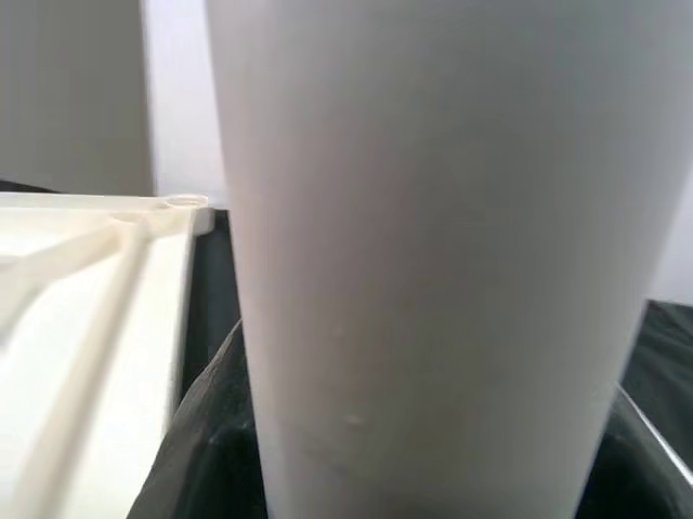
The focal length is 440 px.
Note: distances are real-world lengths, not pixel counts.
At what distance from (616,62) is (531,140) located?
0.038 feet

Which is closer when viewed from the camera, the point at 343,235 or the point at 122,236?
the point at 343,235

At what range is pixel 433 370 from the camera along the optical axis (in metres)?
0.052

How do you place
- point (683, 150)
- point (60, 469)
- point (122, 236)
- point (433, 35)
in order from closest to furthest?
1. point (433, 35)
2. point (683, 150)
3. point (60, 469)
4. point (122, 236)

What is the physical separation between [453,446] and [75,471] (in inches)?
8.41

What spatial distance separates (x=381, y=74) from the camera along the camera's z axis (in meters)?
0.043

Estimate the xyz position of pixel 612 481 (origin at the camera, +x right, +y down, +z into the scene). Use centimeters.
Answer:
(3.8, 3.2, 6.2)

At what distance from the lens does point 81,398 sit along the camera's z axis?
0.820ft

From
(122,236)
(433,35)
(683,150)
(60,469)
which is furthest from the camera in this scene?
(122,236)

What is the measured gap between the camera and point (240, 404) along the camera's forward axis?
61 millimetres

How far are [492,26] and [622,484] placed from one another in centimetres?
6.2

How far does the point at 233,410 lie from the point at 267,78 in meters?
0.043

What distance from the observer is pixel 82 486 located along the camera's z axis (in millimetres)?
194

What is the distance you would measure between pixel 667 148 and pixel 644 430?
0.040 meters

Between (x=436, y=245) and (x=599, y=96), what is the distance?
22 mm

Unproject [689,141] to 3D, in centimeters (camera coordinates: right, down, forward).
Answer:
(5.1, -1.7, 6.5)

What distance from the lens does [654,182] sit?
7.3 centimetres

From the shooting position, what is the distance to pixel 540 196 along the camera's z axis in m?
0.046

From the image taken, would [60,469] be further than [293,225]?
Yes

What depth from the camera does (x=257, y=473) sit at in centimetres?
6.1

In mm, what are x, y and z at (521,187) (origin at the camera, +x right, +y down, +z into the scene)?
(18, -7, 45)

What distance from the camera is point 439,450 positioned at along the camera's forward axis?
56mm
